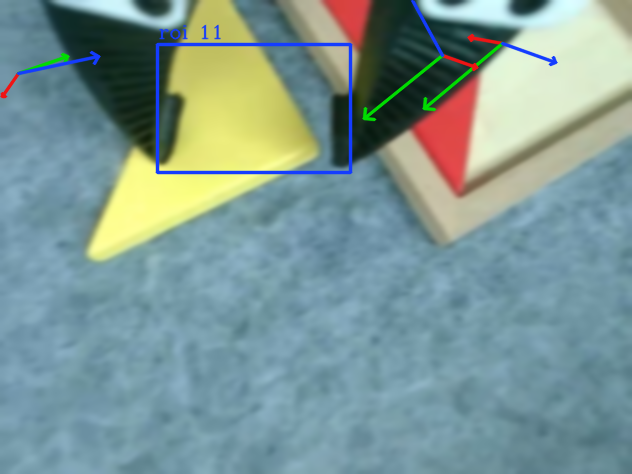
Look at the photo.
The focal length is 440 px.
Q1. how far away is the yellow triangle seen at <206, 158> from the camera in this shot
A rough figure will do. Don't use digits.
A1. one hundred twenty millimetres

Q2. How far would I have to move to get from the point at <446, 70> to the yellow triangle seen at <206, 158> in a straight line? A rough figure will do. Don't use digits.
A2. sixty-four millimetres

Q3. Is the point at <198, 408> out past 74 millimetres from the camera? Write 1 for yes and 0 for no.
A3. 1

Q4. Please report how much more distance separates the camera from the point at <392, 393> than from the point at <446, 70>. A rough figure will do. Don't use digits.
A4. thirty-one millimetres

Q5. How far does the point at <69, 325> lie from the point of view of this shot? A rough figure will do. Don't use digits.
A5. one hundred twelve millimetres

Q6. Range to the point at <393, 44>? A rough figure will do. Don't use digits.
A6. eighty-one millimetres

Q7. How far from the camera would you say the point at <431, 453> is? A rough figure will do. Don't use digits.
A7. one hundred fifteen millimetres

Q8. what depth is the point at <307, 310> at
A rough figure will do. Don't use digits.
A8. one hundred twenty millimetres

